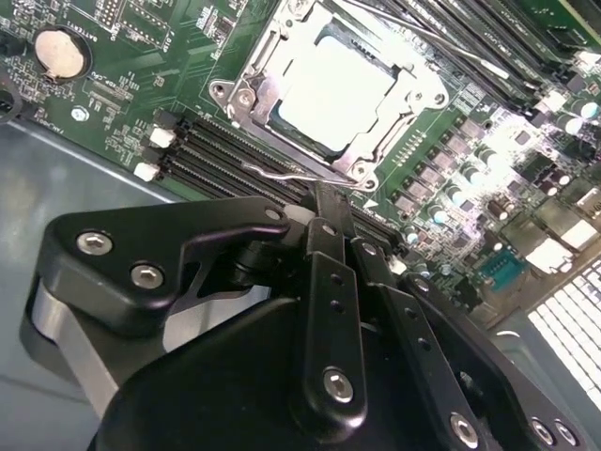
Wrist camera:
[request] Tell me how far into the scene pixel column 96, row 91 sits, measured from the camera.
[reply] 17.8 cm
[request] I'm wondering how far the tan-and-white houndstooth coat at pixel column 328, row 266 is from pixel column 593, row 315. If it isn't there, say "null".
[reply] null
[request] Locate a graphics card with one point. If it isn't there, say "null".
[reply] null
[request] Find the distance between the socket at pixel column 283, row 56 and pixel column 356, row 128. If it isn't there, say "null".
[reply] 4.9 cm
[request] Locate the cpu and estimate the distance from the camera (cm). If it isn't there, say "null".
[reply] column 331, row 89, 17.5 cm
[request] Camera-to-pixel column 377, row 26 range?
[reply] 16.7 cm
